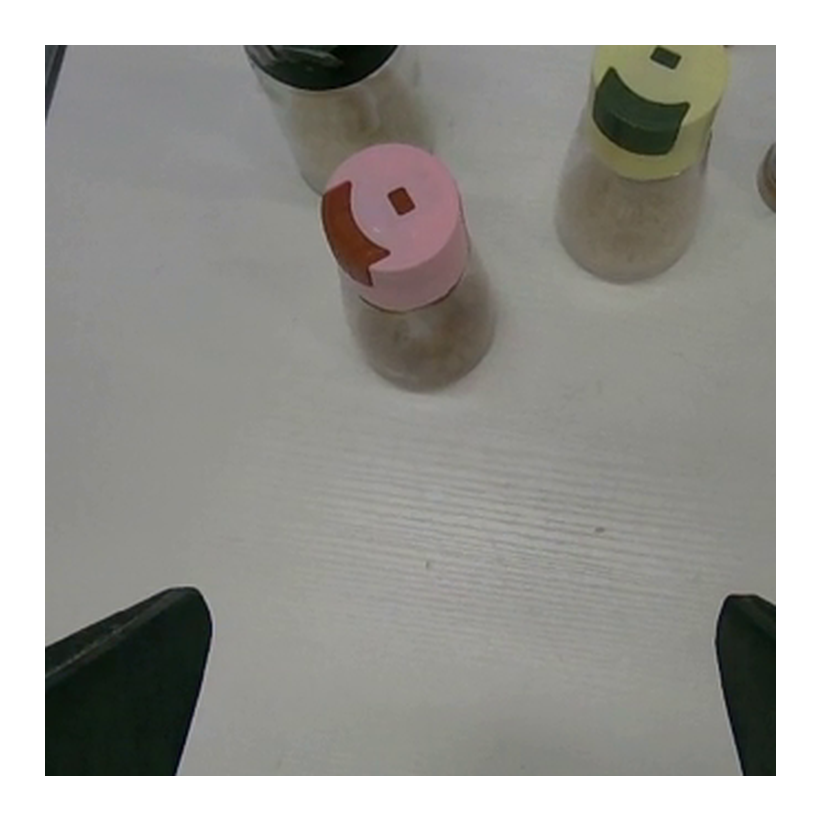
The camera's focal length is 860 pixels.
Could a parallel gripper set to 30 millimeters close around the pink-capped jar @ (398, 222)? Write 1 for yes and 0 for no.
0
